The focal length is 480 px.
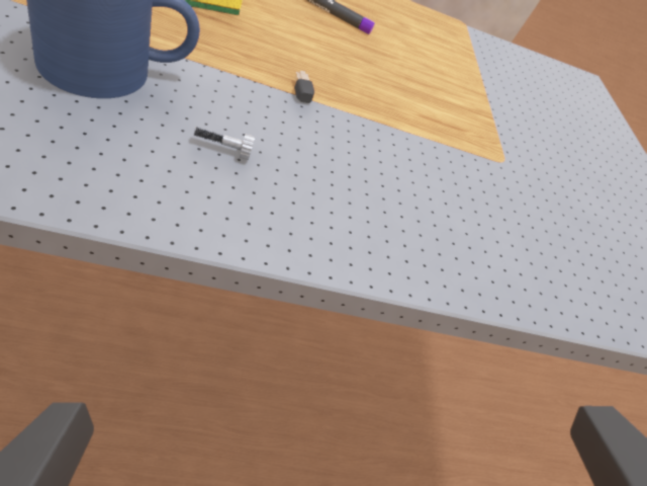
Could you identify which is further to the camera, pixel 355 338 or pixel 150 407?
pixel 355 338

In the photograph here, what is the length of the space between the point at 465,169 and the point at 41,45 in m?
0.374

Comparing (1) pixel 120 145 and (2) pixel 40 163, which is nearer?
(2) pixel 40 163

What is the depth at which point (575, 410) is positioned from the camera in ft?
4.051

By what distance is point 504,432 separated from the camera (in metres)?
1.124

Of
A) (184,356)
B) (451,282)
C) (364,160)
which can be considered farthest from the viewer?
(184,356)

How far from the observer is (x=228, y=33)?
1.580ft

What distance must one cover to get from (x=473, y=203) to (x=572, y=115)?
30.3 cm

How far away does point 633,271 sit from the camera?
0.469 m

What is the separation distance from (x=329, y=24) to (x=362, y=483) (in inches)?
32.52

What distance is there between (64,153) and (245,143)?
124mm

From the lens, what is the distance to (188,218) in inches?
12.93

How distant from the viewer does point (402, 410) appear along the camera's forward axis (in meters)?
1.070

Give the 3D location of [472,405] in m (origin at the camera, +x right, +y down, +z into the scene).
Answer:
(0.354, 0.386, 1.139)

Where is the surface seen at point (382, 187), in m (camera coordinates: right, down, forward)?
(0.052, -0.048, 0.418)

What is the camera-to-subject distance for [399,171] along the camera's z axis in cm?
44.0

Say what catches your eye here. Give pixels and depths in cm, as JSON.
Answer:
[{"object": "bolt", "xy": [228, 141], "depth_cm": 37.0}, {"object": "mug", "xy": [101, 44], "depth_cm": 33.5}, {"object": "plug", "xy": [303, 87], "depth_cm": 44.4}]

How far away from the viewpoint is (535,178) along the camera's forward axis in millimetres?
512
